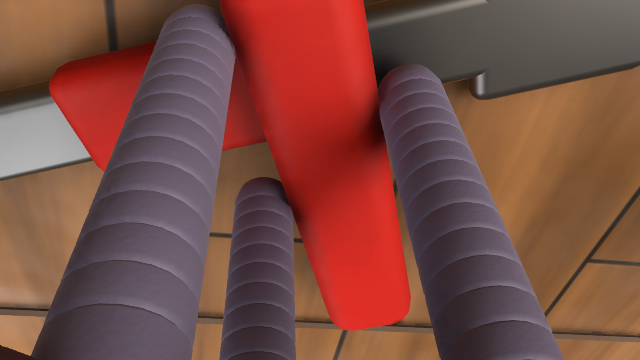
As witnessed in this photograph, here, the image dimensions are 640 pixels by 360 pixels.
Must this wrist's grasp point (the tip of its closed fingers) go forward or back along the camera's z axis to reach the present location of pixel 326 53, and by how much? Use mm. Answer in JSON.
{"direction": "back", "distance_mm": 30}

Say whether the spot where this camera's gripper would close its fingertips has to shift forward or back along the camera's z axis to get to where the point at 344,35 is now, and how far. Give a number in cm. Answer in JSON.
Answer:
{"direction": "back", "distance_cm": 3.2}

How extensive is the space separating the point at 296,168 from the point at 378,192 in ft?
0.078

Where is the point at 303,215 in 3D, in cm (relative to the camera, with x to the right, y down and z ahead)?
(-0.5, 1.0, 14.2)

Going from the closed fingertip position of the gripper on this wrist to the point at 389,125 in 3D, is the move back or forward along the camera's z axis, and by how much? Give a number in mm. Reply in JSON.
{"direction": "back", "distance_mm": 23}

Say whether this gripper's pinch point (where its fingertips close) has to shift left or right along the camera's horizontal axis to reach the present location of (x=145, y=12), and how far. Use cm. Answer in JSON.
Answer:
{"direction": "left", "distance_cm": 3.8}

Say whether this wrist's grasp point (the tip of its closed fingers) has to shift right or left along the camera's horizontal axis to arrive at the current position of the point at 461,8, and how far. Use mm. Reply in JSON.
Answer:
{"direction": "right", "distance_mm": 43}

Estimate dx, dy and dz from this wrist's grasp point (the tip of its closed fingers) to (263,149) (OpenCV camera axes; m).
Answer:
(-0.010, 0.011, 0.025)

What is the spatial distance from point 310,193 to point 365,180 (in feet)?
0.048

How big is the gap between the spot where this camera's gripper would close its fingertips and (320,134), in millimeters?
21

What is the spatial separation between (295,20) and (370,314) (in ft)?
0.347

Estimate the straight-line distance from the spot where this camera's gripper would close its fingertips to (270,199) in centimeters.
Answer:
2.7

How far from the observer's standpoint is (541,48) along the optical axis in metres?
0.136

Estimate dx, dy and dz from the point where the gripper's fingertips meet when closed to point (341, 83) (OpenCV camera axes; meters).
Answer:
(0.012, -0.001, -0.025)

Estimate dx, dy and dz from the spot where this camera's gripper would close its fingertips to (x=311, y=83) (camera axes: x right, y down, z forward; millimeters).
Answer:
(6, -1, -26)

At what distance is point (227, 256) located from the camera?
196 millimetres

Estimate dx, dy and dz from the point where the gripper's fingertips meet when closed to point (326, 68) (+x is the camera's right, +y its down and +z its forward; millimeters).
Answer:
(9, -4, -28)

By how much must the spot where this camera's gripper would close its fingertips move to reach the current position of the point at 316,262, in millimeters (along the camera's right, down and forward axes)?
(6, 45, 17)

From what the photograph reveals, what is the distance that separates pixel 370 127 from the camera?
124 millimetres

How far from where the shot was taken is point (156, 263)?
0.061 m
